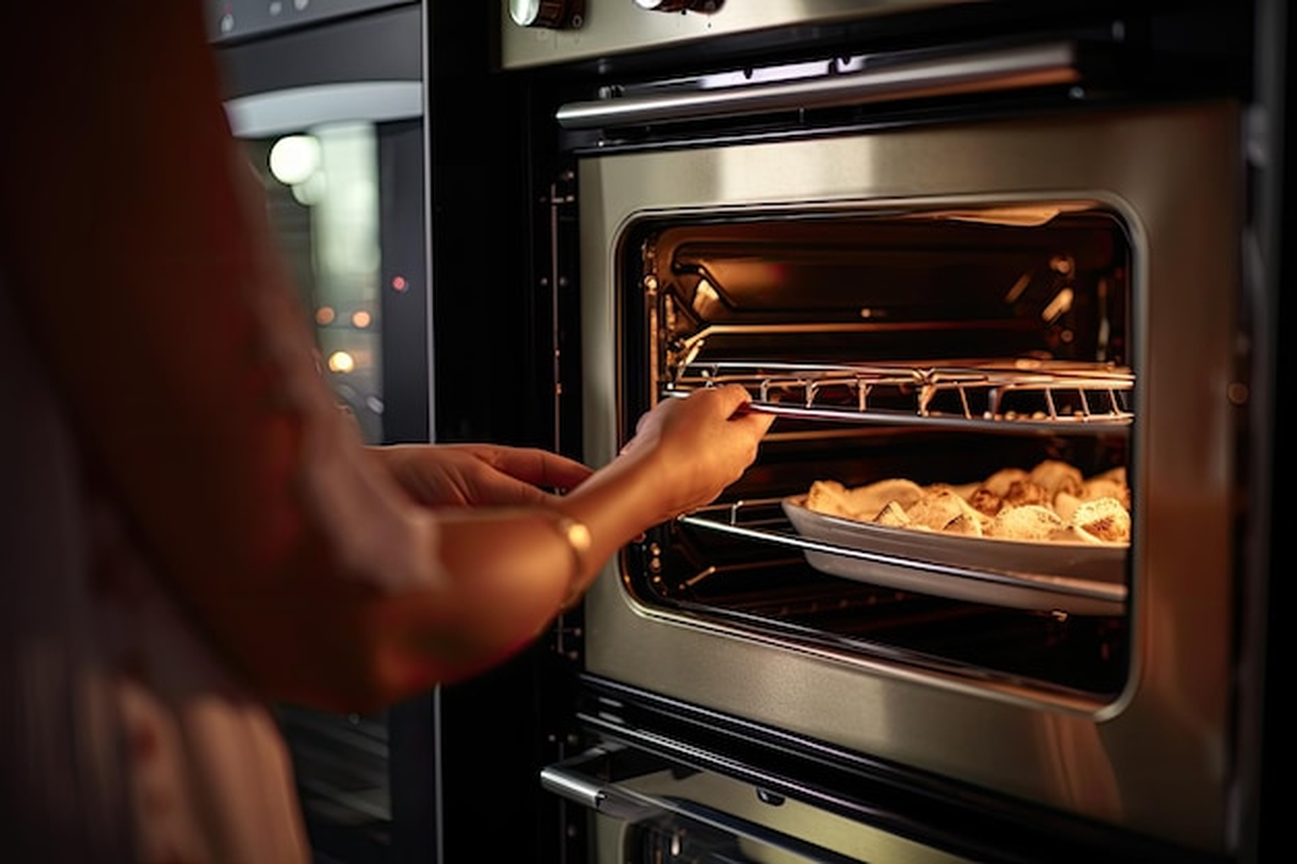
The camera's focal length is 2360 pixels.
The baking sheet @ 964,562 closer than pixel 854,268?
yes
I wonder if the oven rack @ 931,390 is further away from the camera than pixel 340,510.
yes
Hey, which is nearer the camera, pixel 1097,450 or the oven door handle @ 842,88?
the oven door handle @ 842,88
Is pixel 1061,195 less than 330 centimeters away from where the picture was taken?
yes
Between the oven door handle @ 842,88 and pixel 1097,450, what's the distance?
732 millimeters
